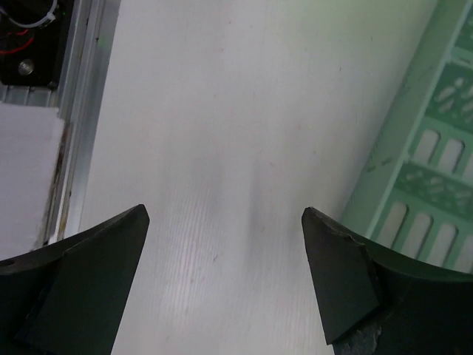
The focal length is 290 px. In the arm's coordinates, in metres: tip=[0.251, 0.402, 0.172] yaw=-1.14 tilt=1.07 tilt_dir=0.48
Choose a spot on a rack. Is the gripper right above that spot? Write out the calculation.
Rack: at (436, 148)
Where the gripper would land: (242, 224)
Error right in the picture: about 0.191 m
Error up in the picture: about 0.075 m
Picture right, in the arm's axes = (cos(yaw), sin(yaw)) = (cos(-1.14), sin(-1.14)) = (0.418, -0.909)
Picture up, in the arm's axes = (-sin(yaw), cos(yaw)) = (0.909, 0.418)
Move = error right * picture right + error up * picture up = 0.191 * (0.418, -0.909) + 0.075 * (0.909, 0.418) = (0.148, -0.142) m
Target = tip + move = (0.251, 0.402) + (0.148, -0.142) = (0.399, 0.260) m
Distance to move = sqrt(0.148^2 + (-0.142)^2) = 0.205 m
Lined up (within 0.02 m)? 0.205 >= 0.02, so no
